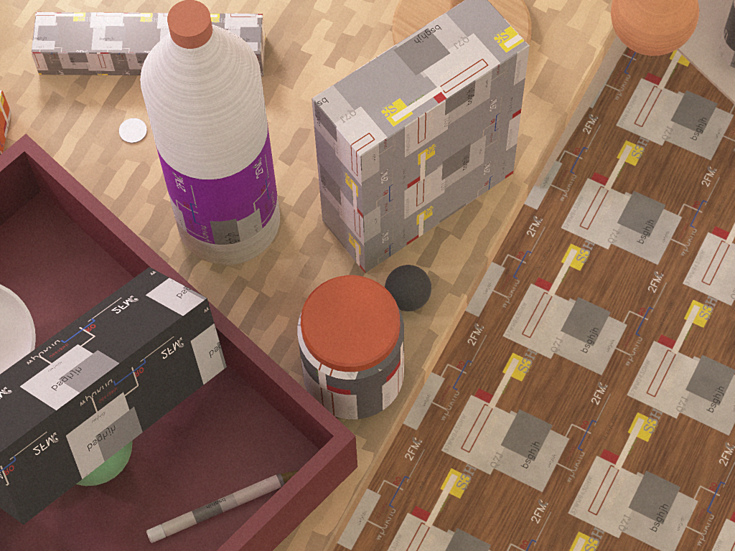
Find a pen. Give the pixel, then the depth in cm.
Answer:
(219, 506), 136.9 cm

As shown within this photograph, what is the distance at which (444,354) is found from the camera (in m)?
2.45

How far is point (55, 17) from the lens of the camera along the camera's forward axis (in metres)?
1.53

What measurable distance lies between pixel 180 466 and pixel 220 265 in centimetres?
18.0

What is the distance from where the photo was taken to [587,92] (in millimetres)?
2537

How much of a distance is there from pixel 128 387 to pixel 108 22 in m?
0.39

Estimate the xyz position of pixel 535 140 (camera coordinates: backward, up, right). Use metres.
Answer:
(-1.515, 0.117, 0.145)

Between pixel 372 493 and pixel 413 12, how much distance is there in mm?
971

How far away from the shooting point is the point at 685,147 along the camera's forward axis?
2.58 metres

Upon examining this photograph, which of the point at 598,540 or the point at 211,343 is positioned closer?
the point at 211,343

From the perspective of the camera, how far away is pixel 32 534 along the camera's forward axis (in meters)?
1.37

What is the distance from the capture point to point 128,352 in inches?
50.49

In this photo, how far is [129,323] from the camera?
1.31 metres

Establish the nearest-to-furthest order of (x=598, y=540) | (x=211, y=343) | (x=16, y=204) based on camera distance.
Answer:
(x=211, y=343) → (x=16, y=204) → (x=598, y=540)

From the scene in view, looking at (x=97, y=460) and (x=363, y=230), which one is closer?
(x=97, y=460)

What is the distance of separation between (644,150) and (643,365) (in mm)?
342

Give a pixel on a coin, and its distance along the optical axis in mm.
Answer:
(133,130), 1523 mm

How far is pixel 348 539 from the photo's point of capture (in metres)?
2.34

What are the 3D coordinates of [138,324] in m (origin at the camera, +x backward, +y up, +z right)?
(-1.306, -0.037, -0.171)
